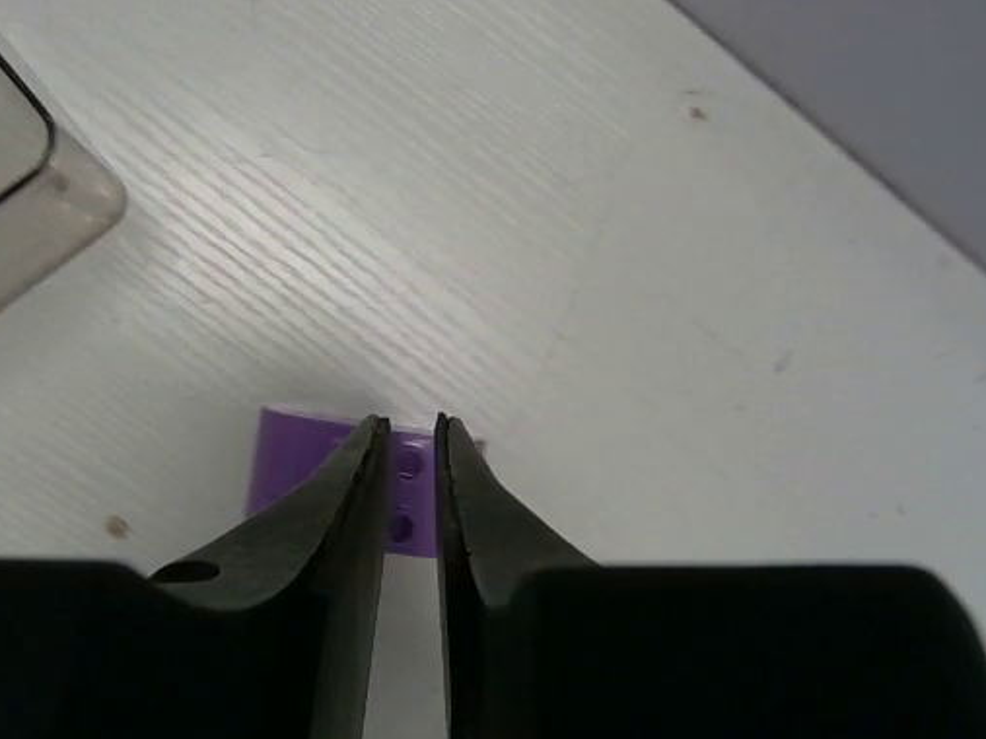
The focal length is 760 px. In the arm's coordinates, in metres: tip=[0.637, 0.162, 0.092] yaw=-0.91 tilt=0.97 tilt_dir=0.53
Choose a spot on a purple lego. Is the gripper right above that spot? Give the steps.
Purple lego: at (294, 438)
Where the gripper would land: (378, 426)
Gap right in the picture: about -0.023 m
Gap up in the picture: about -0.004 m
Picture right, in the arm's axes = (cos(yaw), sin(yaw)) = (cos(-0.91), sin(-0.91)) = (0.614, -0.790)
Picture up, in the arm's axes = (-sin(yaw), cos(yaw)) = (0.790, 0.614)
Move = gap right * picture right + gap up * picture up = -0.023 * (0.614, -0.790) + (-0.004) * (0.790, 0.614) = (-0.017, 0.016) m
Target = tip + move = (0.637, 0.162) + (-0.017, 0.016) = (0.620, 0.178) m
Distance to move = sqrt((-0.017)^2 + 0.016^2) = 0.023 m
Lined up (within 0.02 m)? 0.023 >= 0.02, so no
